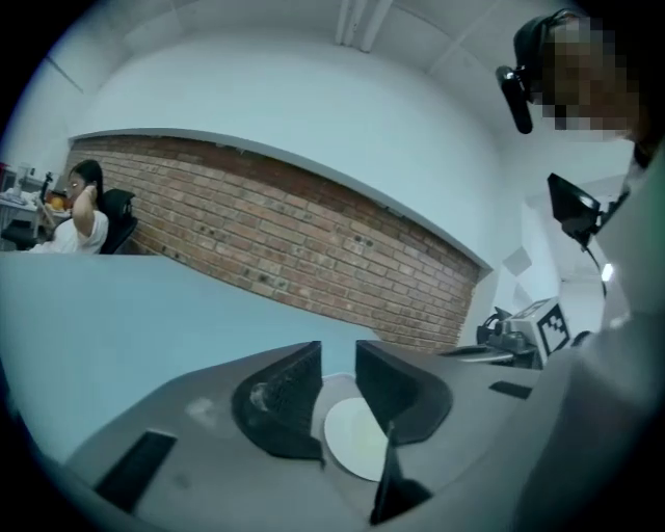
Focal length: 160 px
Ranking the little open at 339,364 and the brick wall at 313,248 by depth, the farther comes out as the brick wall.
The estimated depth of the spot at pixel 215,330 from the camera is 30.7 cm.
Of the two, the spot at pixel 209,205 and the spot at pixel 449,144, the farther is the spot at pixel 449,144.
